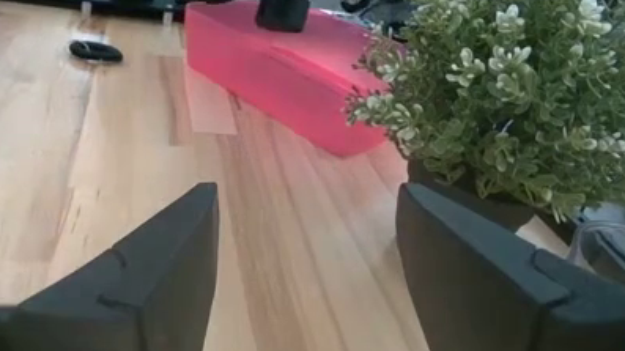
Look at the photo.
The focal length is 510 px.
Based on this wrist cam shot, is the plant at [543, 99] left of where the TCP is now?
No.
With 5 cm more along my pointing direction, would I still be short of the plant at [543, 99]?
Yes.
